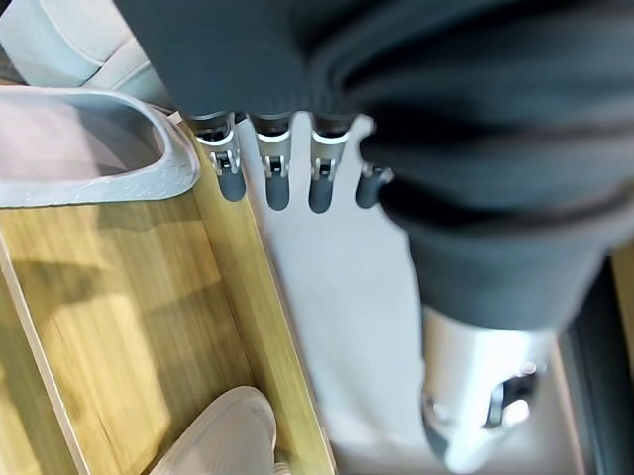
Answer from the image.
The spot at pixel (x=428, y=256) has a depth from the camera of 0.072 metres.
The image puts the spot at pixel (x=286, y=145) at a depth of 0.142 metres.
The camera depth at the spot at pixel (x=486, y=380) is 0.079 metres.
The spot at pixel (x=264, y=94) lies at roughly 0.077 metres from the camera.
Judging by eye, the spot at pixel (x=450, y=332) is 0.077 metres from the camera.
